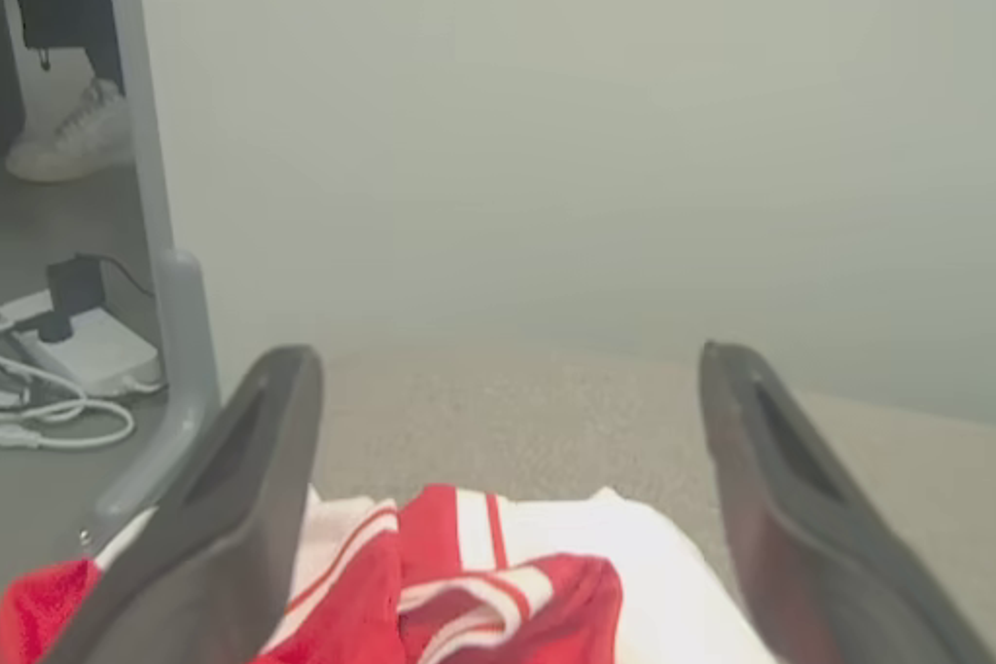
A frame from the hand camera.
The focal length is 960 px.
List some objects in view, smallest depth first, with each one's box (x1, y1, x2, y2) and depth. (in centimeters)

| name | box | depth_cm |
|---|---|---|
| white power strip | [0, 292, 161, 397] | 111.6 |
| white shoe | [6, 78, 132, 183] | 172.1 |

